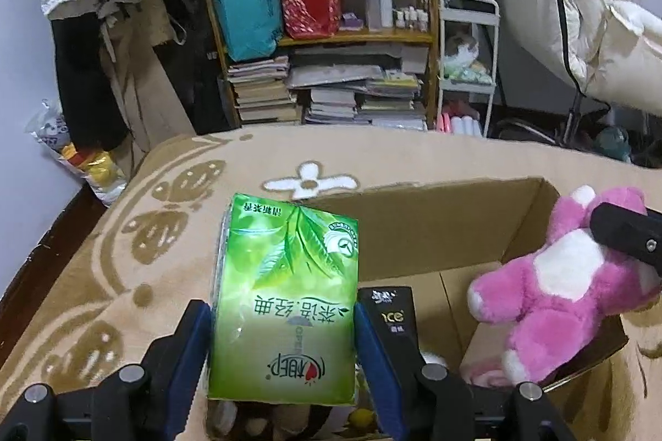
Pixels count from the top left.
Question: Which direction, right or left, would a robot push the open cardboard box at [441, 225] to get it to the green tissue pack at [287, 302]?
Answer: Left

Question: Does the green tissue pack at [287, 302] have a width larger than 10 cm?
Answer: Nope

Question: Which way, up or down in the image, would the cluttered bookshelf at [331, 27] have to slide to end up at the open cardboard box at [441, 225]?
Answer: Down

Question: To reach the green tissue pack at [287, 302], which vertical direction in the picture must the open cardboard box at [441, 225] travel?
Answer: Down

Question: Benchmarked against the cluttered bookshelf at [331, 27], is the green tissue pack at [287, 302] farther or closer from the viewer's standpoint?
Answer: Closer

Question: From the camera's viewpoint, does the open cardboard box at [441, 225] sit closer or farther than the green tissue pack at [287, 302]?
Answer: Farther

